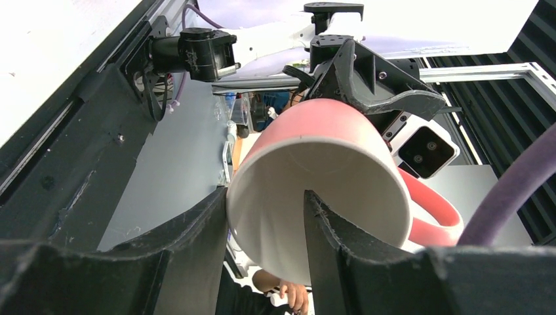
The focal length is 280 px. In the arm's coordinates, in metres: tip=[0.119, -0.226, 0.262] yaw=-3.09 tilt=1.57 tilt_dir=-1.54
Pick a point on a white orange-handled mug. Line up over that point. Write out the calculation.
White orange-handled mug: pixel (362, 177)
Spot straight below the gripper: (266, 193)
Error right in the image ≈ 0.007 m
Error up in the image ≈ 0.013 m
Image right, in the arm's axes = (cos(yaw), sin(yaw)) = (cos(-3.09), sin(-3.09)) = (-0.999, -0.052)
Image up, in the arm's axes = (-sin(yaw), cos(yaw)) = (0.052, -0.999)
Move = error right × image right + error up × image up = 0.007 × (-0.999, -0.052) + 0.013 × (0.052, -0.999) = (-0.006, -0.013) m
Goal = tip + move = (0.119, -0.226) + (-0.006, -0.013) = (0.113, -0.239) m
Length of the move = √((-0.006)² + (-0.013)²) = 0.014 m
Lined up before the move (within 0.02 m)? 0.014 < 0.02, so yes
